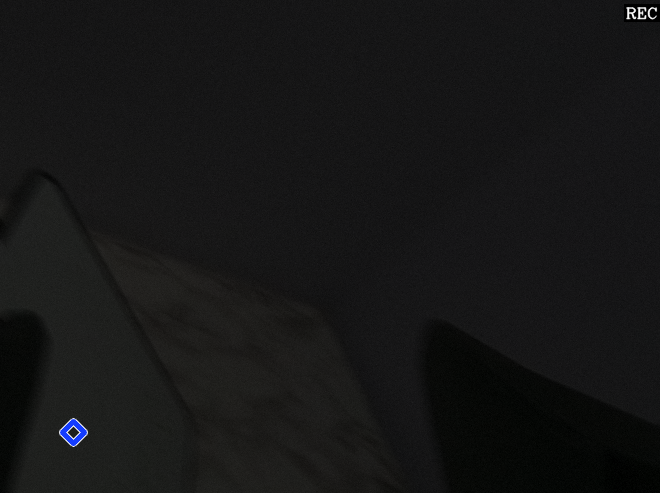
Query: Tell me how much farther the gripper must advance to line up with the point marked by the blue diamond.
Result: 9.6 centimetres.
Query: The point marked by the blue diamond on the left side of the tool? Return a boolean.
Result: True
